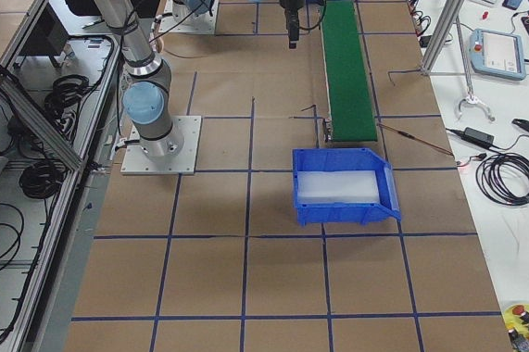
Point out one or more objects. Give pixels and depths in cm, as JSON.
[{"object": "white foam pad right bin", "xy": [312, 186], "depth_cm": 111.3}, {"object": "red black conveyor wire", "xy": [403, 133], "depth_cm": 125.6}, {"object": "teach pendant", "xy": [495, 53], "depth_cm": 153.0}, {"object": "black power adapter", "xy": [472, 135], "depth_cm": 132.9}, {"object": "reacher grabber tool", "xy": [471, 98], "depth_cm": 142.7}, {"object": "coiled black cable", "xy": [487, 173], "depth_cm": 125.0}]
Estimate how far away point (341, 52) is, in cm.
138.2
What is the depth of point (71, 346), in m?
0.91
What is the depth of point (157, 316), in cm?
94.8
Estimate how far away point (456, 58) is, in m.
1.55
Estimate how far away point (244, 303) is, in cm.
96.3
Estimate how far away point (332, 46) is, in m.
1.40
